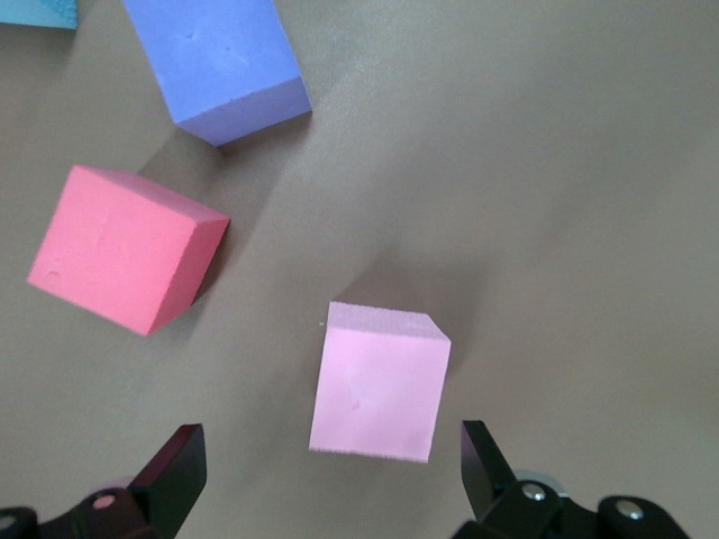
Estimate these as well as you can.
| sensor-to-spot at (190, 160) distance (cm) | 24.6 |
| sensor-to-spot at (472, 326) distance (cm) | 26.5 |
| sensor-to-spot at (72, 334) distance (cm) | 25.8 |
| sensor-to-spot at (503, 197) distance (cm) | 25.5 |
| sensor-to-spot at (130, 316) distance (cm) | 20.2 |
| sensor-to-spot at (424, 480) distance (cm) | 27.9 |
